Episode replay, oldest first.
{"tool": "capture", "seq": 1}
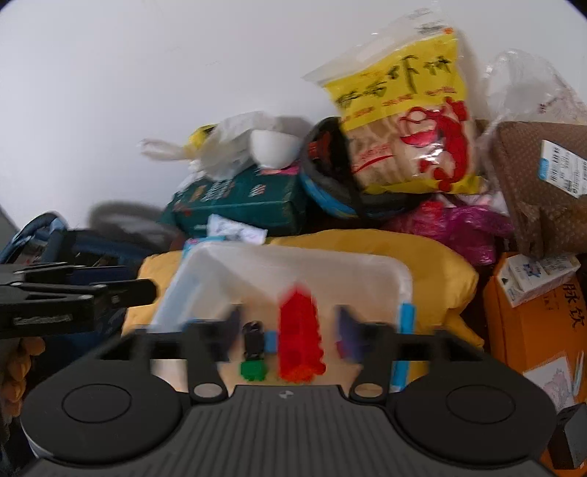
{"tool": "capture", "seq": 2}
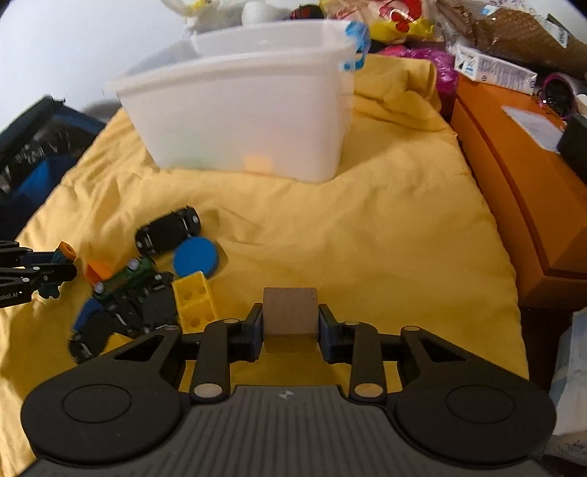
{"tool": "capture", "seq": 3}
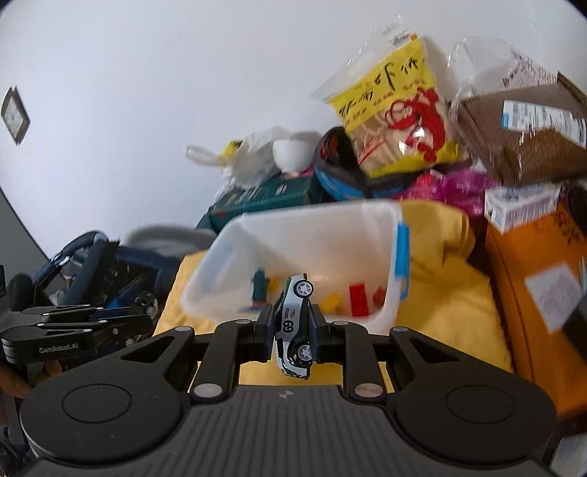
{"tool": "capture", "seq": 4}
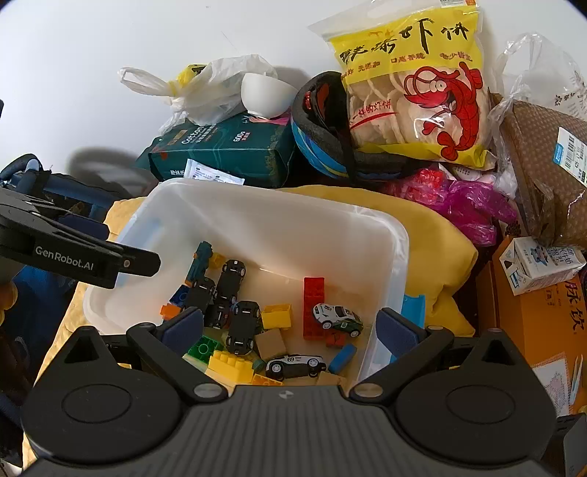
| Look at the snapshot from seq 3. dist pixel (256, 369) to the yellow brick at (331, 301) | 0.148 m |
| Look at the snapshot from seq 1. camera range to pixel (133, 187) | 0.788 m |
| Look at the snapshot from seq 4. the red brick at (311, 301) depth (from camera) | 0.309 m |
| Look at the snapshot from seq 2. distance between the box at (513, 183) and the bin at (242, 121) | 0.252 m |
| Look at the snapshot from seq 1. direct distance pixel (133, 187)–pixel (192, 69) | 0.490 m |
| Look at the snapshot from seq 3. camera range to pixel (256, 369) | 0.369 m |
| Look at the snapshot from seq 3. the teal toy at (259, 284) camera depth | 0.467 m |
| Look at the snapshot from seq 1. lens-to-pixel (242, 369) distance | 0.345 m |
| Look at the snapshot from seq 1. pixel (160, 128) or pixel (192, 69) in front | pixel (192, 69) |
